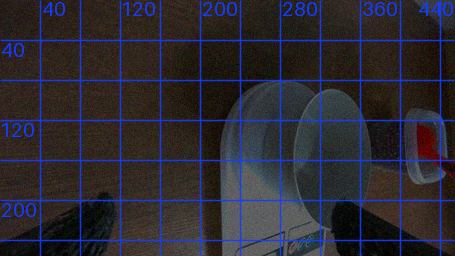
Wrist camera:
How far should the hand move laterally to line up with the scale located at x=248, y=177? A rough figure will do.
2 cm right
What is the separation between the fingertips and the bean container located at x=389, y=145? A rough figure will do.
37 cm
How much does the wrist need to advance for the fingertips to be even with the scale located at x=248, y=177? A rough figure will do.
9 cm
